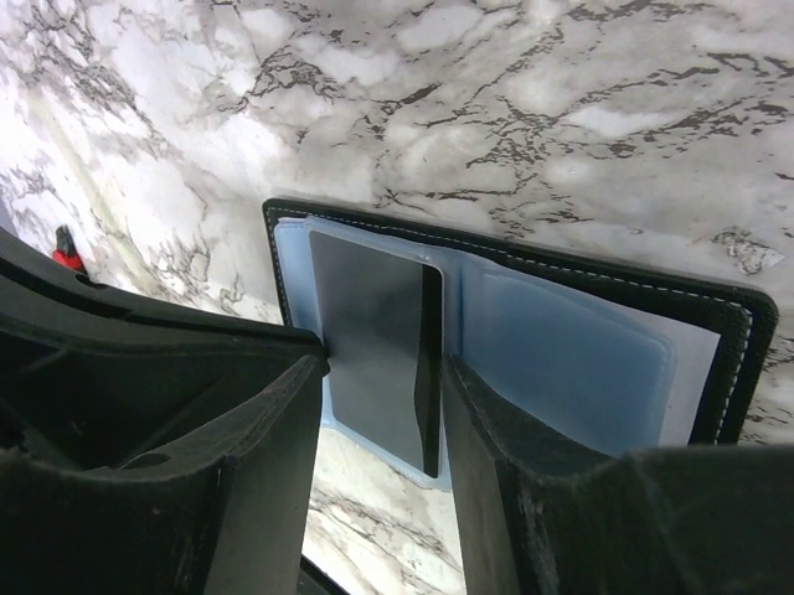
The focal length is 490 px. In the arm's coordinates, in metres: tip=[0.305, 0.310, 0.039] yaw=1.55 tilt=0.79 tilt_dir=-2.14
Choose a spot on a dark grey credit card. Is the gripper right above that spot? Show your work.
Dark grey credit card: pixel (370, 353)
Where the gripper would land: (411, 344)
Offset right in the image ≈ -0.018 m
Offset up in the image ≈ -0.012 m
Image right, in the arm's axes = (cos(yaw), sin(yaw)) = (cos(1.55), sin(1.55)) = (0.021, 1.000)
Image up, in the arm's axes = (-sin(yaw), cos(yaw)) = (-1.000, 0.021)
Move = offset right × image right + offset up × image up = -0.018 × (0.021, 1.000) + (-0.012) × (-1.000, 0.021) = (0.012, -0.018) m
New position = tip + move = (0.305, 0.310) + (0.012, -0.018) = (0.317, 0.292) m
Length of the move = √(0.012² + (-0.018)²) = 0.022 m
Lined up (within 0.02 m)? 0.022 ≥ 0.02, so no
